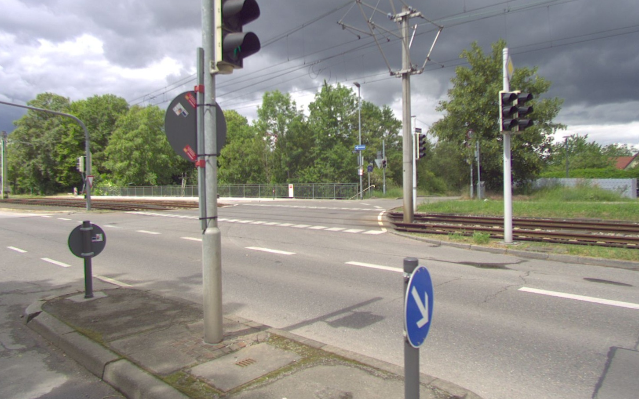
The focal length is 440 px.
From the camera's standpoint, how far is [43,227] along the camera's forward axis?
20470 millimetres

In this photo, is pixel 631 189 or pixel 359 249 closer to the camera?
pixel 359 249

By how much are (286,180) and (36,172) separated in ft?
181

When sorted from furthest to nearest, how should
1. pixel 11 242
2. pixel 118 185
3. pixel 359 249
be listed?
pixel 118 185, pixel 11 242, pixel 359 249

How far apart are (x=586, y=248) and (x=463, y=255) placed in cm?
244

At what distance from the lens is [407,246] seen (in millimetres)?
10746

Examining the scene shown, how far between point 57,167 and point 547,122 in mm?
71169

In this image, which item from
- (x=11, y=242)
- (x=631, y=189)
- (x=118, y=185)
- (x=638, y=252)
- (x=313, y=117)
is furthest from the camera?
(x=118, y=185)

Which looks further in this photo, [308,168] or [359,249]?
[308,168]

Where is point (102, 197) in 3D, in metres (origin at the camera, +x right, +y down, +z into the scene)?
(-30.00, -0.25, 59.79)

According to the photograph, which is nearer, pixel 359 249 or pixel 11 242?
pixel 359 249

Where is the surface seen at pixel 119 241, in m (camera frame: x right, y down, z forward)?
(-6.34, 1.30, 13.80)

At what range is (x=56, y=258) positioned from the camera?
10505 mm

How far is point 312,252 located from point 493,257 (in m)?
3.97

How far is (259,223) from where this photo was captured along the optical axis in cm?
1745

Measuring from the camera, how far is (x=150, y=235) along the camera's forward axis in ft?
50.0

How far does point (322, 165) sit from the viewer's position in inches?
1509

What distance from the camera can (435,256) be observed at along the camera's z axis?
30.6ft

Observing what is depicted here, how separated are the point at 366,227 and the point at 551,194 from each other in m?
15.5

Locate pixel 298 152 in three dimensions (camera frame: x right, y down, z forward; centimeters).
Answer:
(-187, -405, 3880)

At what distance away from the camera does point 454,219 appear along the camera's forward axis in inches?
687

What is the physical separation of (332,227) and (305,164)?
28.3 meters

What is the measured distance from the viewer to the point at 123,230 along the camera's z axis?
17661mm
